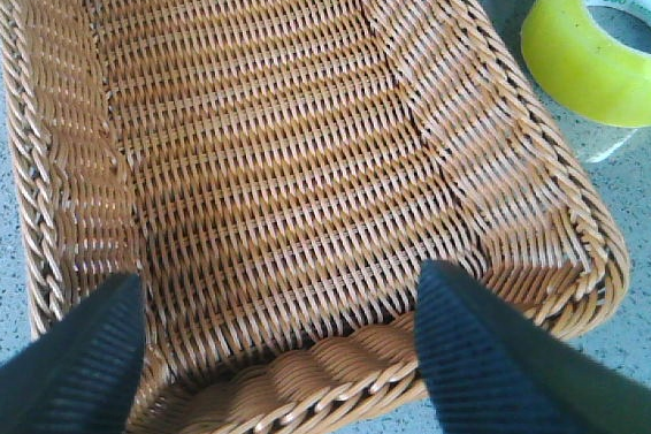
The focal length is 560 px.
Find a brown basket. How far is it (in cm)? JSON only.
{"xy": [272, 108], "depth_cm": 33.0}
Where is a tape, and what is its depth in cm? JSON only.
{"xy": [596, 75], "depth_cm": 31.7}
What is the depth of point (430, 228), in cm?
29.8
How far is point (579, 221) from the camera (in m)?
0.248
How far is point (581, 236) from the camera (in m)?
0.245
